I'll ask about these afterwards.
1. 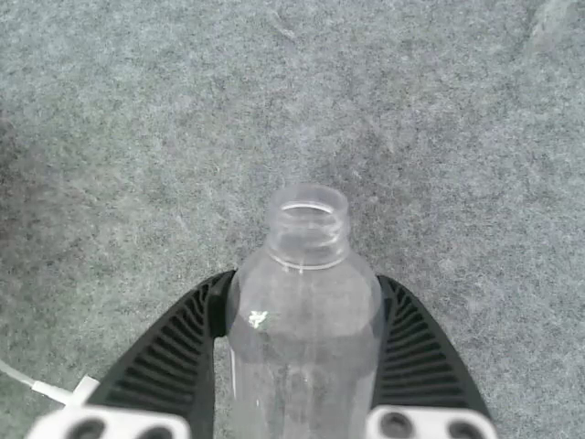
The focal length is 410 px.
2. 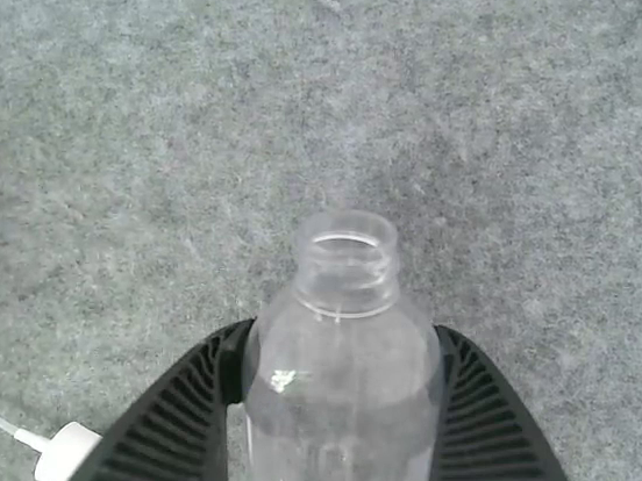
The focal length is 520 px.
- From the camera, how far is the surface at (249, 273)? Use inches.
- I'd estimate 9.1 in.
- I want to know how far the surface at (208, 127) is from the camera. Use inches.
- 9.9 in or so.
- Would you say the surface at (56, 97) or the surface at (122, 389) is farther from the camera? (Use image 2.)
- I think the surface at (56, 97).
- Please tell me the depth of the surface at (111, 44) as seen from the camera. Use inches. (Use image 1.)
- It's 10.5 in away.
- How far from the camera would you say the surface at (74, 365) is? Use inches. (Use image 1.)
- About 8.6 in from the camera.
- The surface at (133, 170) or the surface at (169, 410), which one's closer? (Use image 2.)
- Going with the surface at (169, 410).
